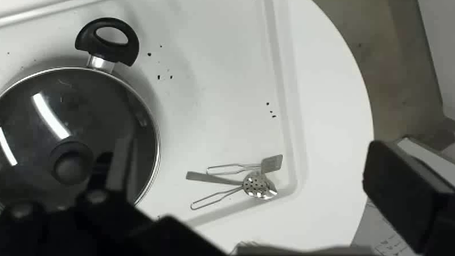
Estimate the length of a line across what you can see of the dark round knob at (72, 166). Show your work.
True size ≈ 4.7 cm
Edge pixels: (72, 151), (72, 185)
Size in pixels = 185 - 151 = 34 px
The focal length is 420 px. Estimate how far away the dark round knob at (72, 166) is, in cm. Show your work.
Depth = focal length × true size / size in pixels = 420 × 4.7 / 34 = 58.1 cm
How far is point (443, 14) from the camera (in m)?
1.42
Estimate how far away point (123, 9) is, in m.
0.63
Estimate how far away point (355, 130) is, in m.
0.77
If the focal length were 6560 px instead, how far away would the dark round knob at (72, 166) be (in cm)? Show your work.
Depth = focal length × true size / size in pixels = 6560 × 4.7 / 34 = 906.8 cm
